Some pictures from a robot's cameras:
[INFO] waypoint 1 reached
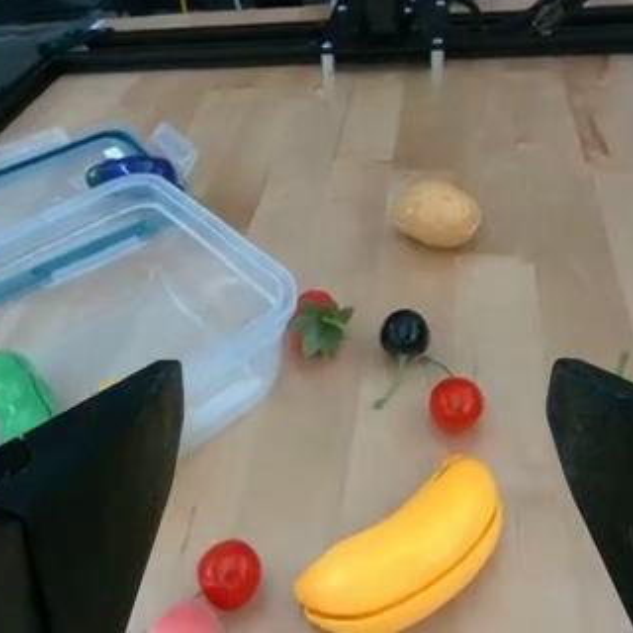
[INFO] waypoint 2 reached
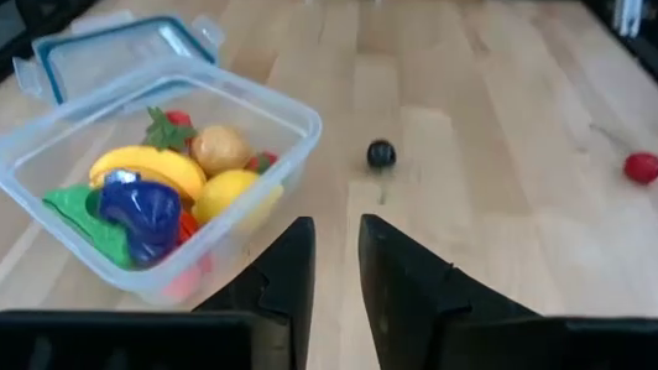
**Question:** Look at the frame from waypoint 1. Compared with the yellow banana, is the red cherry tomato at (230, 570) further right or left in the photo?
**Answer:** left

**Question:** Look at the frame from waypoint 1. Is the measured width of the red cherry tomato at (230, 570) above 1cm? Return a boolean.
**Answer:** true

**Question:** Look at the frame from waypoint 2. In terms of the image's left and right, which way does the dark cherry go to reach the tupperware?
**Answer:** left

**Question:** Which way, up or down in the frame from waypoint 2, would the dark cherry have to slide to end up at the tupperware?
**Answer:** up

